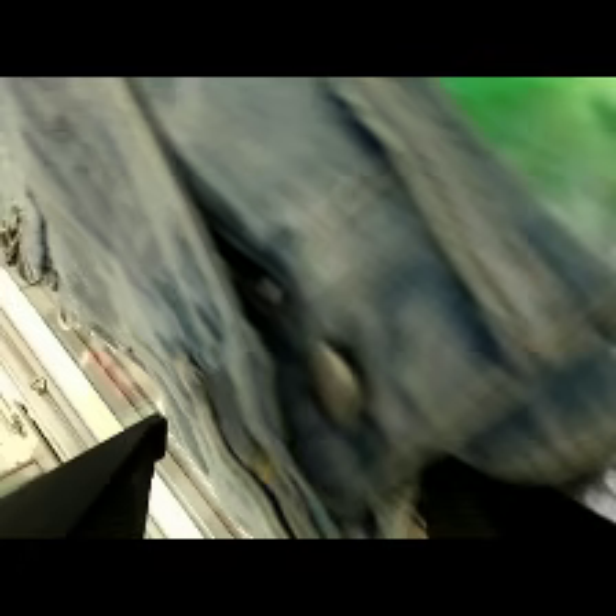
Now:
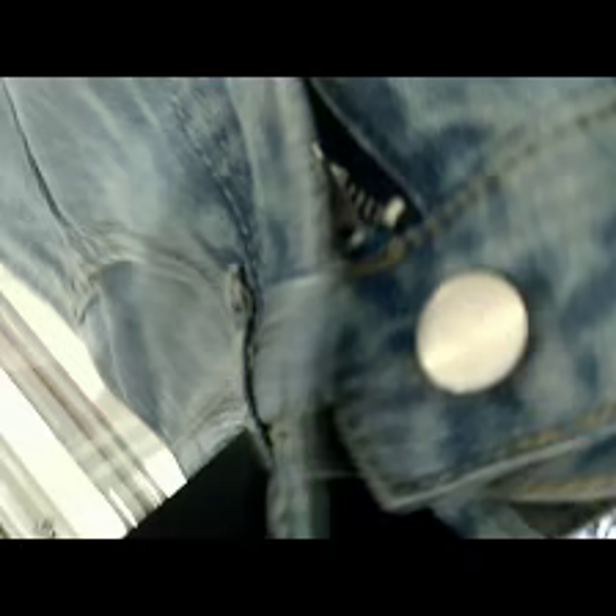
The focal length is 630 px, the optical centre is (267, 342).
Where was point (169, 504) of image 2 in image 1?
on the gripper
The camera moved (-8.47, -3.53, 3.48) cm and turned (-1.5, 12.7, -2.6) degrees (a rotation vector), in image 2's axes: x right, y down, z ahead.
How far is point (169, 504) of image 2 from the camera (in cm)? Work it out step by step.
Same point in image 1: it moves with the camera, so can't triangulate
Depth by eye ≈ 13.5 cm
